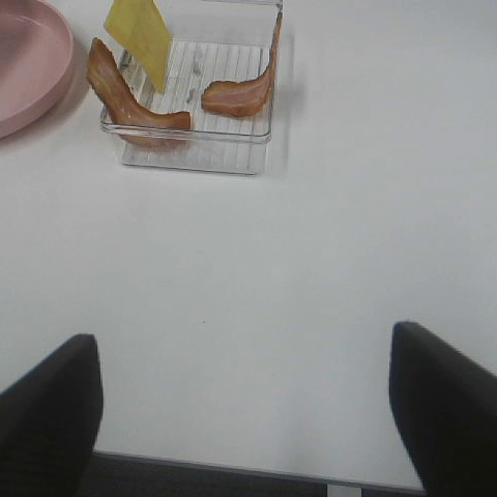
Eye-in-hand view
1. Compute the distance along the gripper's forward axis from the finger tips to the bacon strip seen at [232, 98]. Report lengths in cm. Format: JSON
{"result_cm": 36.9}
